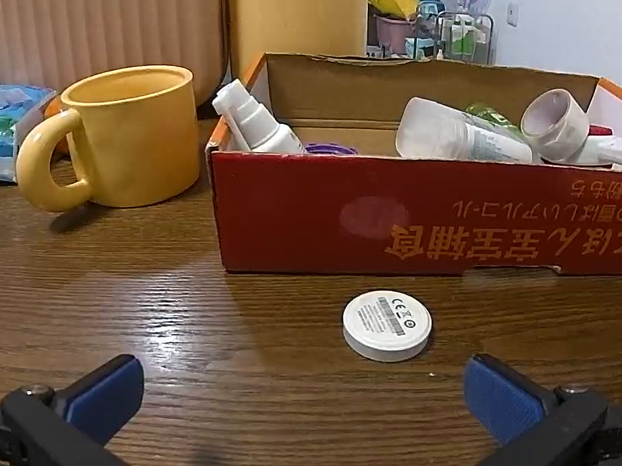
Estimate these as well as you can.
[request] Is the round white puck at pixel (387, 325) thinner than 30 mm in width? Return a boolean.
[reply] false
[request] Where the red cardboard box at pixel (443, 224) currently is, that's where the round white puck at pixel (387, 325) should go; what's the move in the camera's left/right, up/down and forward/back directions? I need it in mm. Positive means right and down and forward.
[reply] (31, -45, 23)
